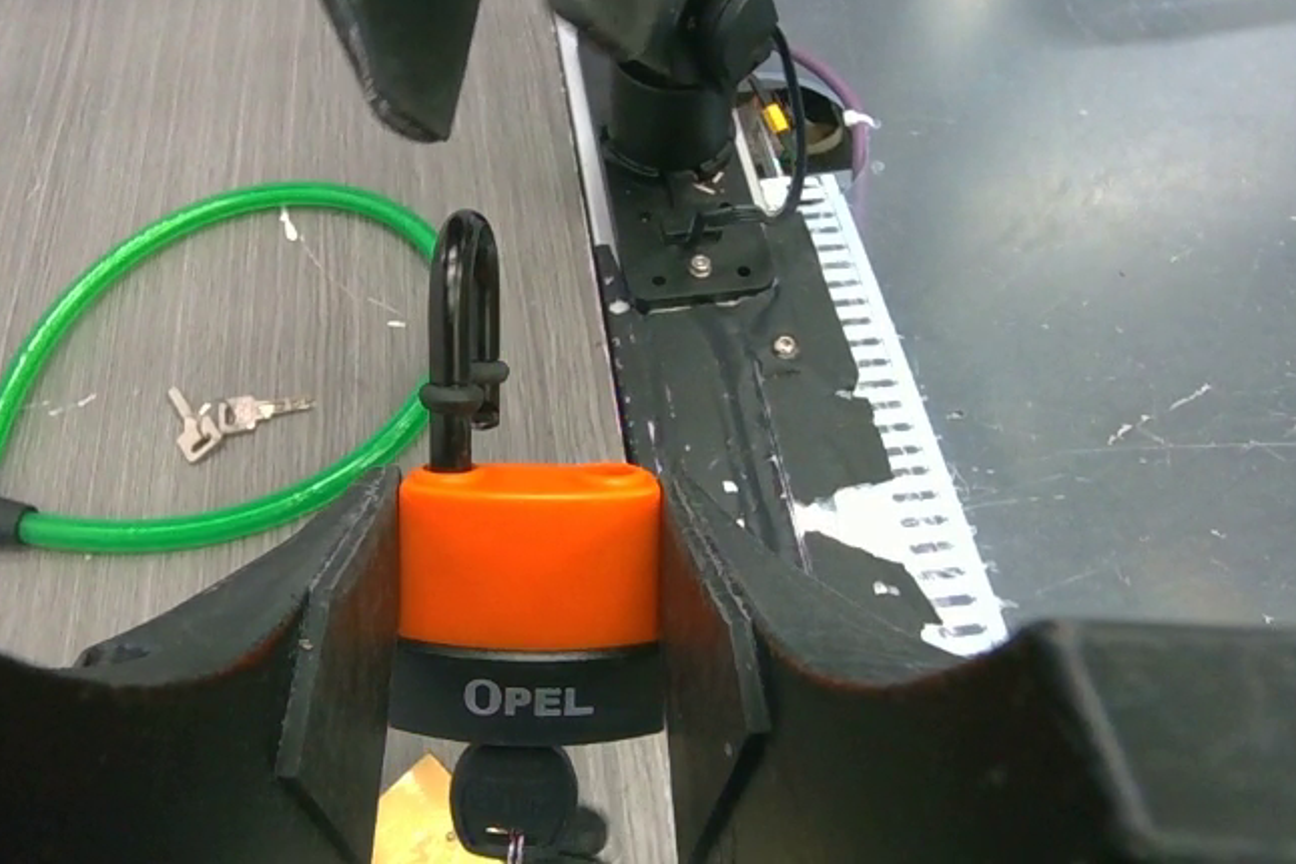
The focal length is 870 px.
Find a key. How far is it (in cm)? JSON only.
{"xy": [512, 782], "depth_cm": 14.1}
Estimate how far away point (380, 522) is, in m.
0.121
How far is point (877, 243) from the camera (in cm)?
41.8
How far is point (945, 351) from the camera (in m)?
0.386
